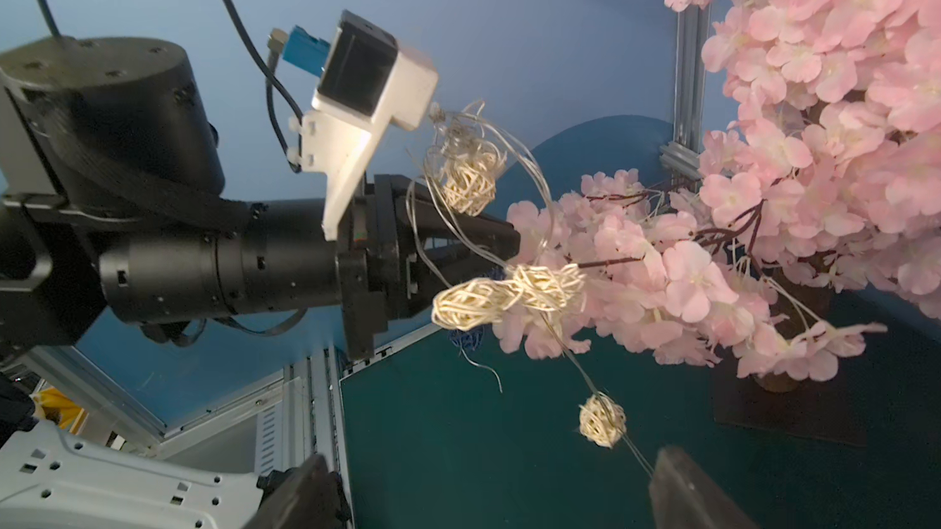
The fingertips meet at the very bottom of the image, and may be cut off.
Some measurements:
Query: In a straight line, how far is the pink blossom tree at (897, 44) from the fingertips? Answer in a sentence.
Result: Right now, the pink blossom tree at (897, 44) is 31.1 cm from the gripper tips.
